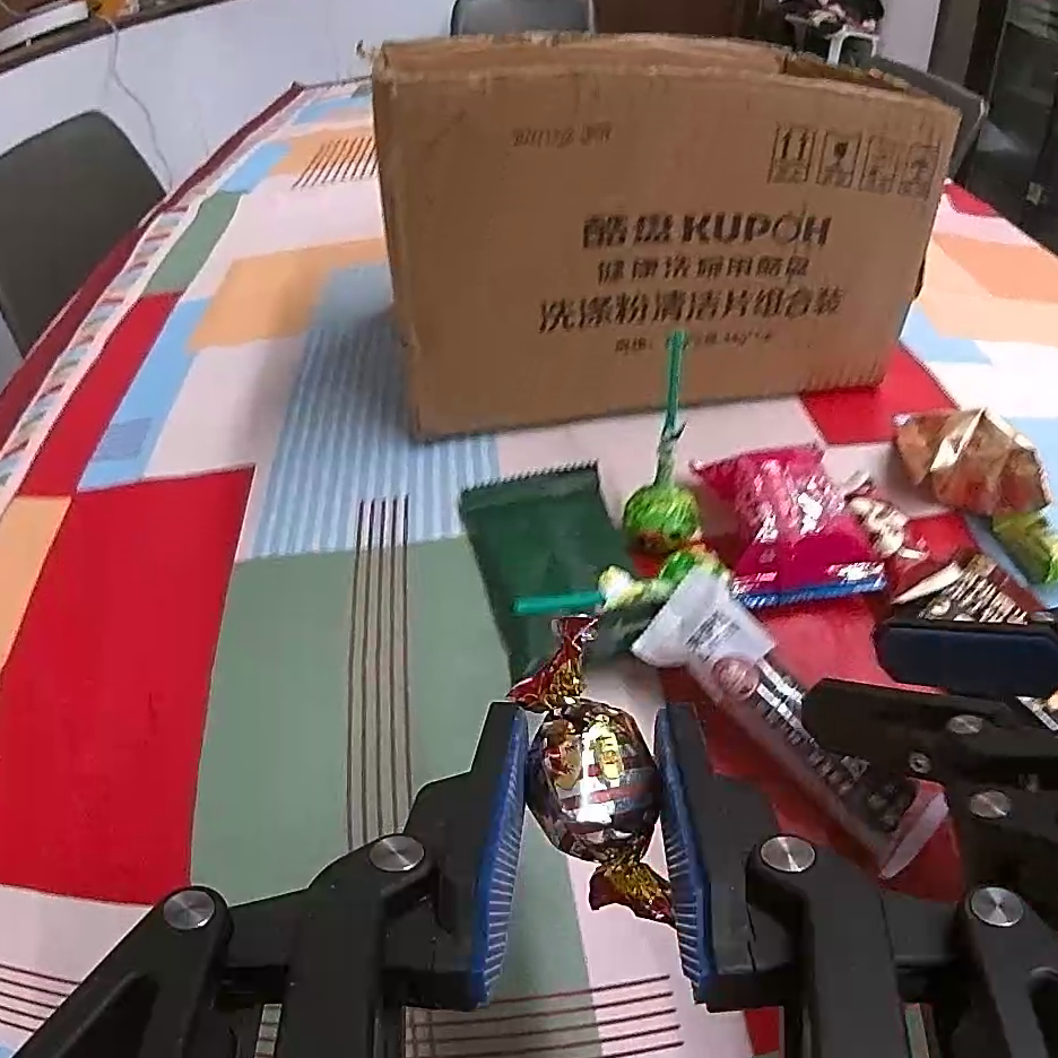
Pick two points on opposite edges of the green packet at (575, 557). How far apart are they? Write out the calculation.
Physical size ≈ 5.0 cm
Edge pixels: (485, 587), (624, 542)
Size in pixels = √((624 − 485)² + (587 − 542)²) = 146 px
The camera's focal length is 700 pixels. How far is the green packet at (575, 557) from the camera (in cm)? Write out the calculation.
Depth = focal length × physical size / size in pixels = 700 × 5.0 / 146 = 24.0 cm
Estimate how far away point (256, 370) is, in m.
0.326
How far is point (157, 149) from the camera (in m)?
1.276
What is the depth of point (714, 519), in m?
0.262
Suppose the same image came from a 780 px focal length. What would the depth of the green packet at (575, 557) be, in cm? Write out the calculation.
Depth = focal length × physical size / size in pixels = 780 × 5.0 / 146 = 26.7 cm
